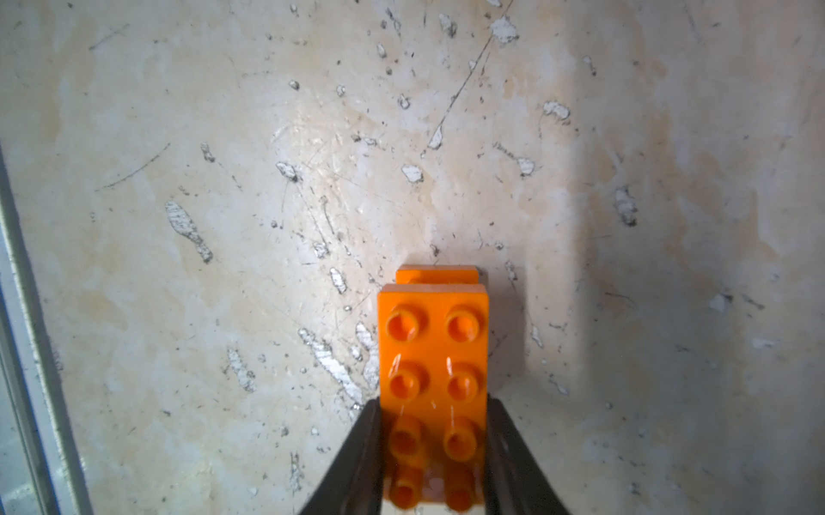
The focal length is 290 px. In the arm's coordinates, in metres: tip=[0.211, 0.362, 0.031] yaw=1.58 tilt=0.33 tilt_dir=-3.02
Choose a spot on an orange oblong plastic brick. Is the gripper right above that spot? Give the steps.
Orange oblong plastic brick: pixel (432, 370)
Where the gripper would land: (424, 416)
Gap right in the picture ≈ 0.003 m
Gap up in the picture ≈ 0.023 m
Picture right, in the arm's axes = (cos(yaw), sin(yaw)) = (cos(1.58), sin(1.58)) = (-0.009, 1.000)
Picture up, in the arm's axes = (-sin(yaw), cos(yaw)) = (-1.000, -0.009)
Move = gap right × picture right + gap up × picture up = 0.003 × (-0.009, 1.000) + 0.023 × (-1.000, -0.009) = (-0.023, 0.003) m
Goal = tip + move = (0.211, 0.362) + (-0.023, 0.003) = (0.188, 0.365) m
Length of the move = √((-0.023)² + 0.003²) = 0.023 m
Lined up (within 0.02 m)? 0.023 ≥ 0.02, so no
